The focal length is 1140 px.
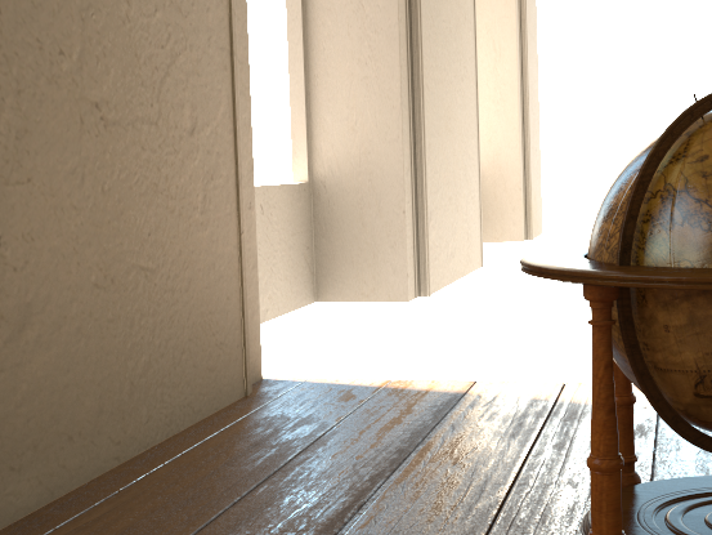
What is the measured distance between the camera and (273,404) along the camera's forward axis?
244 inches

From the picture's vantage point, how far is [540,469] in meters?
4.68

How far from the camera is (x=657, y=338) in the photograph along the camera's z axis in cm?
286

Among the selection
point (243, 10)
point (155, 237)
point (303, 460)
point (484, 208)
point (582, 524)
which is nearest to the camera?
point (582, 524)

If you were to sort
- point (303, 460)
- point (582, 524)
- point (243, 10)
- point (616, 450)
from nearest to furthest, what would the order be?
point (616, 450)
point (582, 524)
point (303, 460)
point (243, 10)

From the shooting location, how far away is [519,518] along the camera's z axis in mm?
4055

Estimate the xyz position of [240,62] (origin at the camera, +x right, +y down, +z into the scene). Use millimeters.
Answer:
(-677, -1198, 6648)

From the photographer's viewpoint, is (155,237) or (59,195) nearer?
(59,195)

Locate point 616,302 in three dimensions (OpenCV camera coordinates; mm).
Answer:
(674, 90, 2956)

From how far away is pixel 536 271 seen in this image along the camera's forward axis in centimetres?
299

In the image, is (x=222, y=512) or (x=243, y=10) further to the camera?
(x=243, y=10)

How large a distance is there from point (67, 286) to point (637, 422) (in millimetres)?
2731

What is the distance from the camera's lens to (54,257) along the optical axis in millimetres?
4506

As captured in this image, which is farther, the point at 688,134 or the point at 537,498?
the point at 537,498

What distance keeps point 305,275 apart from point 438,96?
8.07 feet

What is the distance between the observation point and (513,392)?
20.5ft

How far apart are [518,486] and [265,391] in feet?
7.90

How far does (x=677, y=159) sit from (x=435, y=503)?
187 cm

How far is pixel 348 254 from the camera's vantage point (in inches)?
423

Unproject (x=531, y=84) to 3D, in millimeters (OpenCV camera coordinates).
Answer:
(2900, -3028, 18804)

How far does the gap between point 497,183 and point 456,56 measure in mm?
5810

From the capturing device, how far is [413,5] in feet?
35.3

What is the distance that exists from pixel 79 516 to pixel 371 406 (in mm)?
2082
